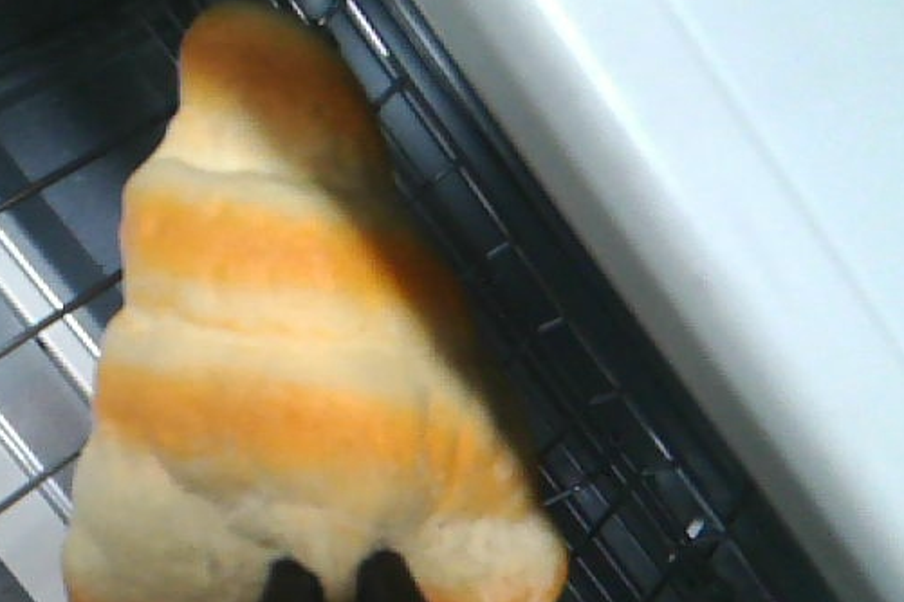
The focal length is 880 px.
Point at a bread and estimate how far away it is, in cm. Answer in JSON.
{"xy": [298, 402], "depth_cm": 12.2}
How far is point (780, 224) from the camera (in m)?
0.094
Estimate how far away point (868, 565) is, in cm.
9.5
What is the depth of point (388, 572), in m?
0.107
